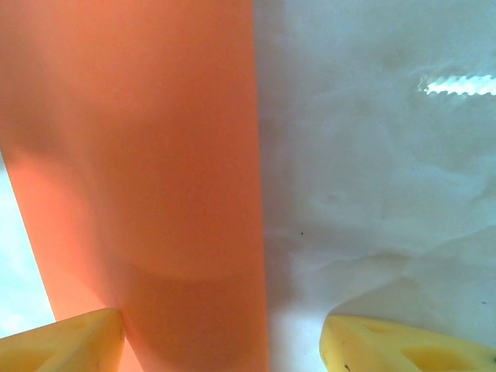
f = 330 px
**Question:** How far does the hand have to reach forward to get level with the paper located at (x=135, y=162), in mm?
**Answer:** 6mm

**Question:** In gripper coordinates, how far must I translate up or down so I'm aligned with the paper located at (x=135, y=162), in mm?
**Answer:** up: 46mm

